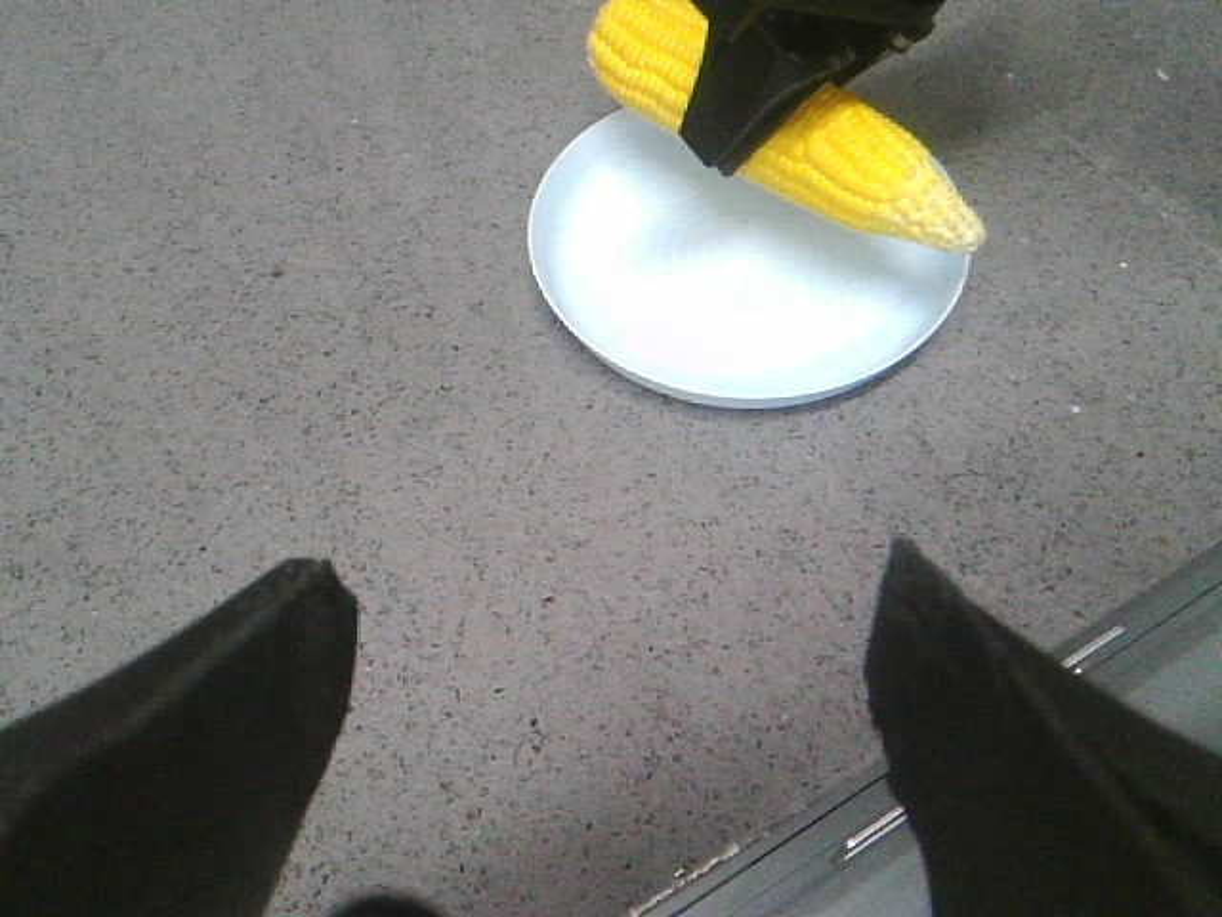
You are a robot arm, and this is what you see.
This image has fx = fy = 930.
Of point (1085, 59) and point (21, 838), point (21, 838) is higher.
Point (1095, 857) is 21.8 centimetres above the counter.
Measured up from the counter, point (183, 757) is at 21.9 centimetres.
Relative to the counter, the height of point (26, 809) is 23.3 centimetres.
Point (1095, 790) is 22.1 centimetres above the counter.
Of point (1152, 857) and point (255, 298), point (1152, 857) is higher.
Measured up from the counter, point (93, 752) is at 22.9 centimetres.
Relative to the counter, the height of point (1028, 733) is 21.5 centimetres.
